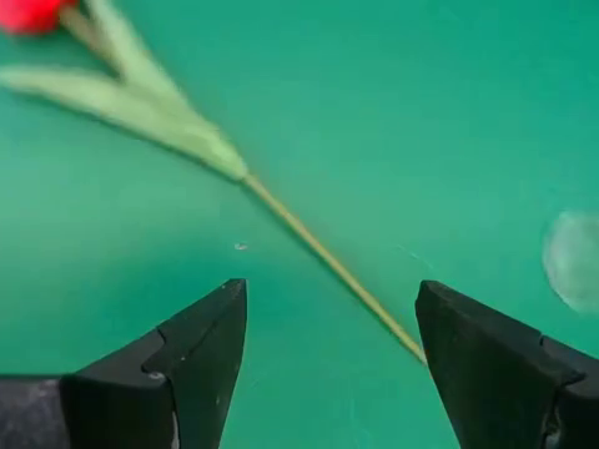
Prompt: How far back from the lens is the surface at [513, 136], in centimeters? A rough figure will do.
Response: 24 centimeters

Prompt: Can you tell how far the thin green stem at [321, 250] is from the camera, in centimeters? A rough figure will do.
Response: 21 centimeters

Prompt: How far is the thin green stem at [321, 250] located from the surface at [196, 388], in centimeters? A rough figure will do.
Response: 15 centimeters

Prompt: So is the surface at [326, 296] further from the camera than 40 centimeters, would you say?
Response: nope

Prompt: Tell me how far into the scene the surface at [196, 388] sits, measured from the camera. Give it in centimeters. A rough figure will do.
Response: 7 centimeters

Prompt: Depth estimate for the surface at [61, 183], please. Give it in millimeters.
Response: 189 millimeters

